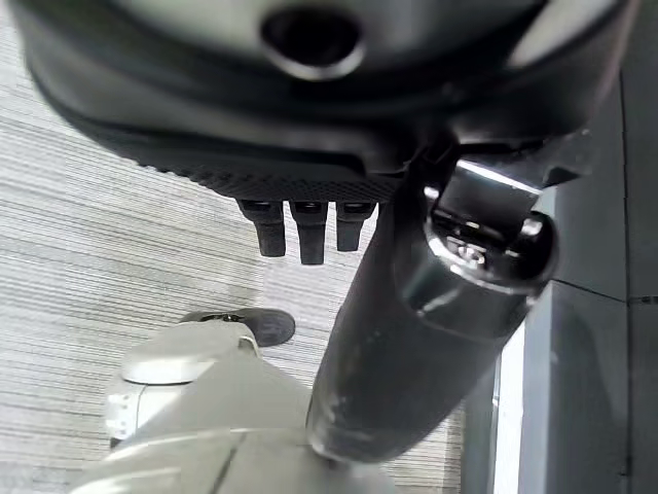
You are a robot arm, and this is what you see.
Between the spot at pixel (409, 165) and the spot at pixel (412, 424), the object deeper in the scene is the spot at pixel (412, 424).
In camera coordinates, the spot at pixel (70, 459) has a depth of 49.9 cm.
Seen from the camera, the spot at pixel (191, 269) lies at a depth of 59.0 cm.
